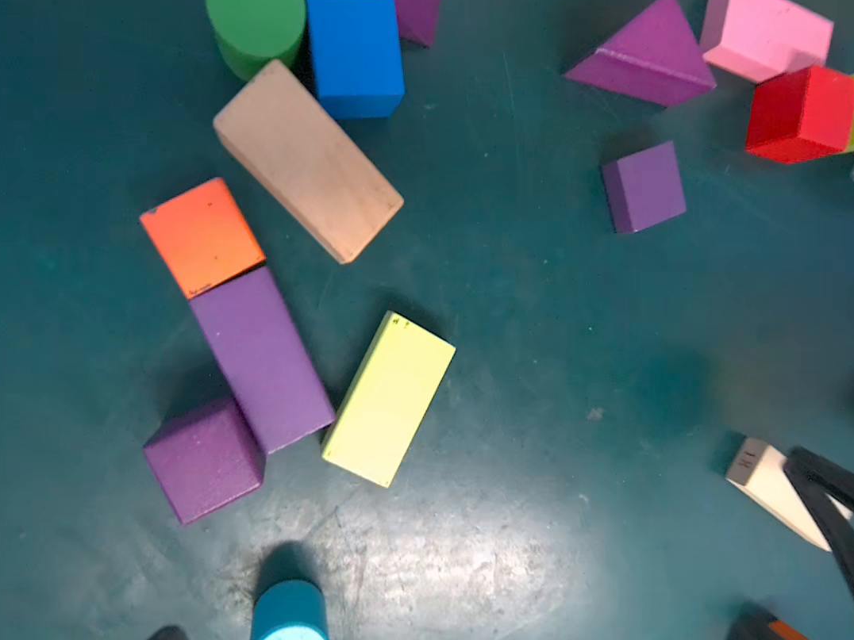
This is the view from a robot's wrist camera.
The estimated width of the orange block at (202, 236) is 3.0 cm.
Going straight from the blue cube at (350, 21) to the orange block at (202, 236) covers 8.4 cm.
